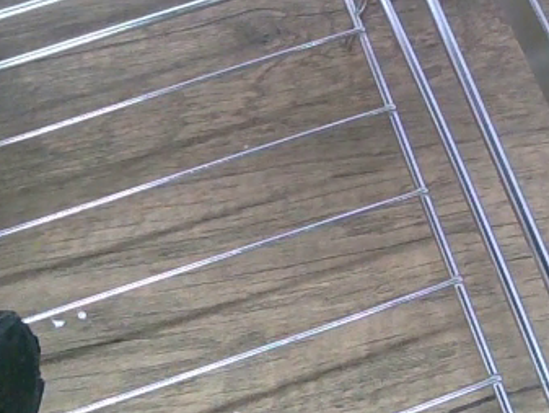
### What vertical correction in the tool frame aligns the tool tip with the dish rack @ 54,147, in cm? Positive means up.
-3.8

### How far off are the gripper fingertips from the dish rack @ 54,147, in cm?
17.8

